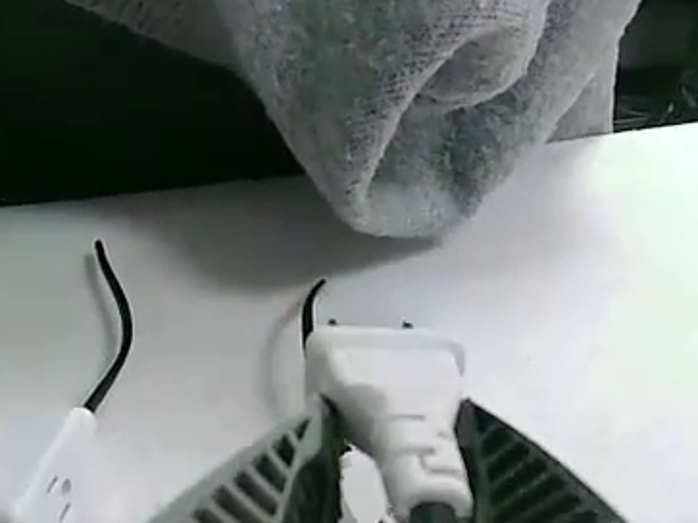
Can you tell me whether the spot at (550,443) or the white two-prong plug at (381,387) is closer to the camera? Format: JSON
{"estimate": "white two-prong plug at (381,387)"}
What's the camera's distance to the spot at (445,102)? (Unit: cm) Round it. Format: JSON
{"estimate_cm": 38}
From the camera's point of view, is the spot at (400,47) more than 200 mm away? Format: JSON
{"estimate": true}
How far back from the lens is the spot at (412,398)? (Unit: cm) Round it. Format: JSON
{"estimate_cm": 13}
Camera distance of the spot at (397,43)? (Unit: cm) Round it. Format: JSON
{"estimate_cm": 33}
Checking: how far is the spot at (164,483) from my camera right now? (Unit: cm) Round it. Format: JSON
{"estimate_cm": 30}
